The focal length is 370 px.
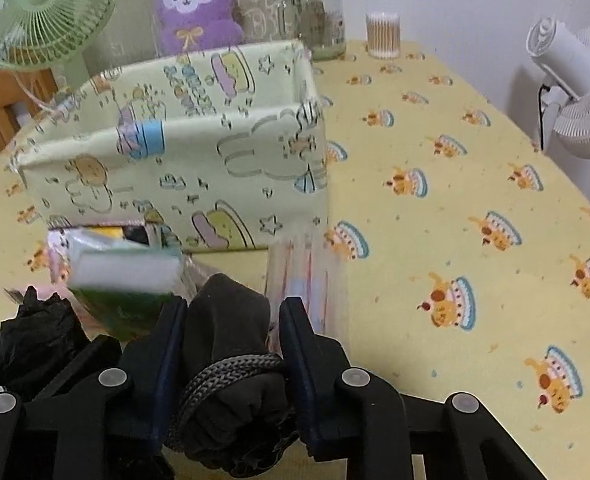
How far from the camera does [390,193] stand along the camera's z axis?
277 mm

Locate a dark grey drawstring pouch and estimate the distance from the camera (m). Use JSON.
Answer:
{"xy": [229, 404], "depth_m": 0.087}

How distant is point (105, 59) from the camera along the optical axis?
0.588 metres

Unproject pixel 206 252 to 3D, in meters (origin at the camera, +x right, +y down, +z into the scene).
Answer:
(-0.059, 0.009, 0.242)

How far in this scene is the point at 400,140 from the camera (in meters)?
0.332

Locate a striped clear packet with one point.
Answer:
[307,277]

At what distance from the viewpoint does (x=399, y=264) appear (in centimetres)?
22.6

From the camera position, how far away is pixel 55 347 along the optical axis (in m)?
0.113

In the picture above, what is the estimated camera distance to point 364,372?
0.084m

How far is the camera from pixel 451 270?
8.62 inches

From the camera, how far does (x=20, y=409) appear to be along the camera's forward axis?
2.21 inches

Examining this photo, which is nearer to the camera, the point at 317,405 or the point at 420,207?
the point at 317,405

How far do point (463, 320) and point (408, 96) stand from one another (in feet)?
1.010

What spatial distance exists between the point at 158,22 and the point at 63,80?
247 millimetres

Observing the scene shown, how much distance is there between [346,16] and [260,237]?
0.554 metres

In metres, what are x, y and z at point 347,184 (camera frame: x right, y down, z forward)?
(0.042, -0.043, 0.290)

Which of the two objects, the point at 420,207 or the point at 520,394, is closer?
the point at 520,394

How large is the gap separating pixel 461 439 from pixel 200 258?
20.4 centimetres

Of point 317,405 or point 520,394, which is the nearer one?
point 317,405
